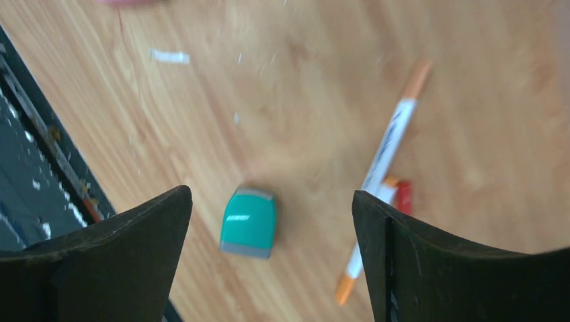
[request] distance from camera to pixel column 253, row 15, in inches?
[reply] 8.5 inches
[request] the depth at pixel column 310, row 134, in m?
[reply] 0.233 metres
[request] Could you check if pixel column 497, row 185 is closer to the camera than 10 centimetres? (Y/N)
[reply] N
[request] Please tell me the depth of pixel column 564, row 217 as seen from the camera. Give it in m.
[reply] 0.238 metres
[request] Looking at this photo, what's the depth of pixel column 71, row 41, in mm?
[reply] 226 millimetres
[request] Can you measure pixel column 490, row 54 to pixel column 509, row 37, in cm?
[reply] 1.7 centimetres
